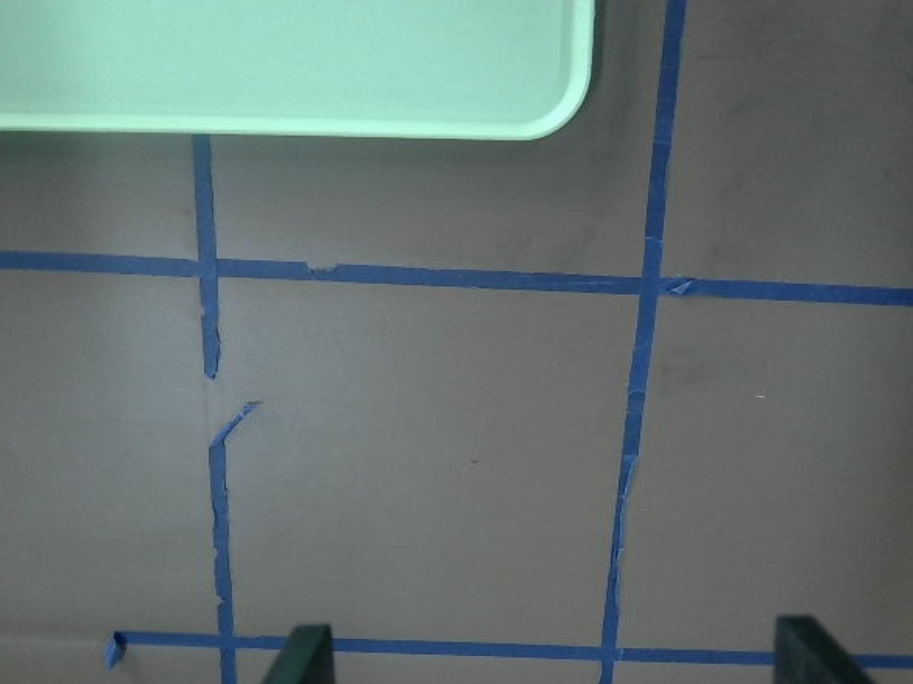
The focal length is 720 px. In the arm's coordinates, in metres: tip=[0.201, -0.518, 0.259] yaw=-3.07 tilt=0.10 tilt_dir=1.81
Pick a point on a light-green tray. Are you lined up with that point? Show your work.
Light-green tray: at (390, 69)
Going straight down, the gripper lands at: (511, 384)
Error right in the image ≈ -0.059 m
Error up in the image ≈ 0.170 m
Image right, in the arm's axes = (cos(yaw), sin(yaw)) = (cos(-3.07), sin(-3.07)) = (-0.997, -0.072)
Image up, in the arm's axes = (-sin(yaw), cos(yaw)) = (0.072, -0.997)
Move = error right × image right + error up × image up = -0.059 × (-0.997, -0.072) + 0.170 × (0.072, -0.997) = (0.071, -0.165) m
New position = tip + move = (0.201, -0.518) + (0.071, -0.165) = (0.272, -0.683) m
Distance to move = √(0.071² + (-0.165)²) = 0.180 m
Lined up (within 0.02 m)? 0.180 ≥ 0.02, so no
